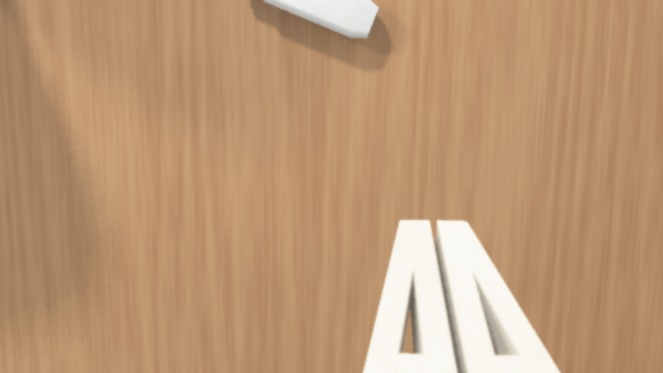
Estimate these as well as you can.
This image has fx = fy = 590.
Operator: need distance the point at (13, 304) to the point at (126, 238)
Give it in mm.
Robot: 54 mm
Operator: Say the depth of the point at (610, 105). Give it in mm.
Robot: 231 mm
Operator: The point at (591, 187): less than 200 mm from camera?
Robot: no
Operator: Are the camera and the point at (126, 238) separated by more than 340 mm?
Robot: no
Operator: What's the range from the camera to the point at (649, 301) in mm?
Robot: 243 mm
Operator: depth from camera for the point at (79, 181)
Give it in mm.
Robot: 242 mm
